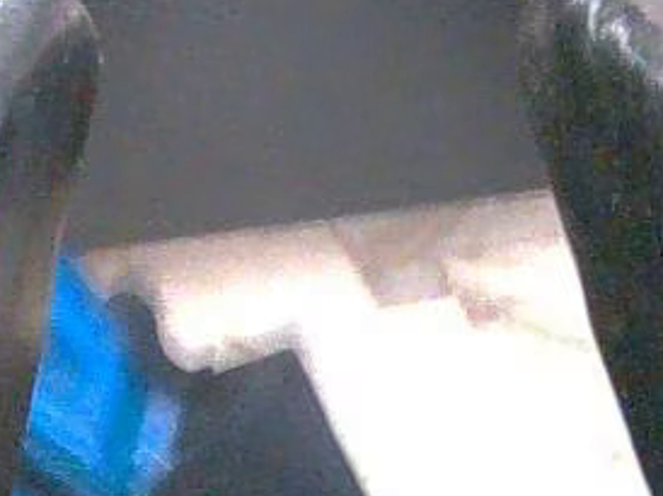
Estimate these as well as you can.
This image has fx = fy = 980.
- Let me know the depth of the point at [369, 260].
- Depth: 1160 mm.
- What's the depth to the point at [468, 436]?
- It's about 1003 mm away.
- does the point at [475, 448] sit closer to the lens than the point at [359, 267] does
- Yes
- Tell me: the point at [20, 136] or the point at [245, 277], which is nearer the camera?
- The point at [20, 136], I think.
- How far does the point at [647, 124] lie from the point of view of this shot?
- It's 73 mm away.
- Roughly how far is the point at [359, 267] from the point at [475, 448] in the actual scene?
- 256 mm
